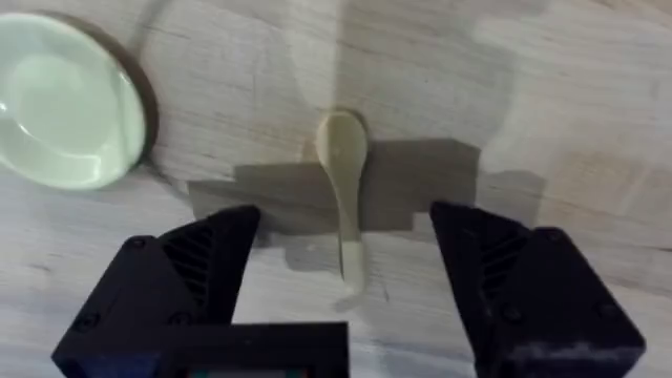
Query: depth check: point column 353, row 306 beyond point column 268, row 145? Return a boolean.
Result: True
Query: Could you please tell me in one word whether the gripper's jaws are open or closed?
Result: Open
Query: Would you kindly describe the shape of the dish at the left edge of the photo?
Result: The dish is round, with its left side cut off by the edge of the photo.
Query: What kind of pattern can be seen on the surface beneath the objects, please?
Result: The surface has a streaky, wood-grain pattern.
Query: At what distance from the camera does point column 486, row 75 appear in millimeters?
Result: Around 176 millimeters.
